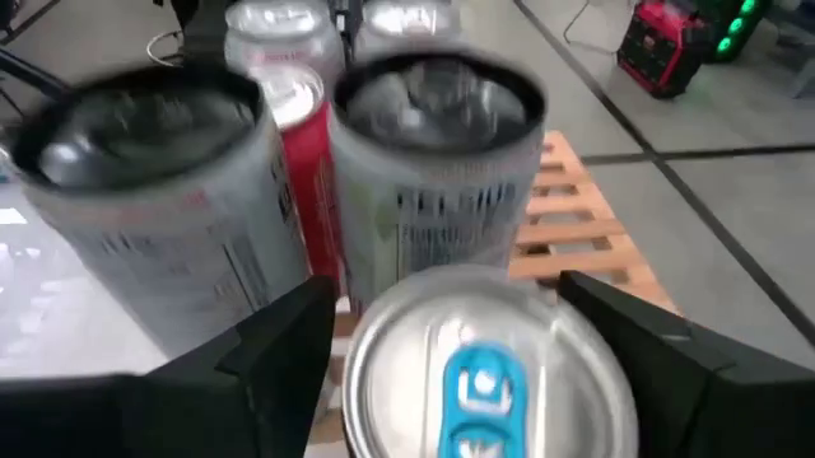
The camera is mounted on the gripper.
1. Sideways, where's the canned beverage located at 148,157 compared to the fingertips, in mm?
Around 69 mm left.
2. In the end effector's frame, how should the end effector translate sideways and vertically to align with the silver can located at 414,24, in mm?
Move the gripper 6 mm left and 81 mm up.
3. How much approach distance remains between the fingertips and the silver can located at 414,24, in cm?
Roughly 14.6 cm.
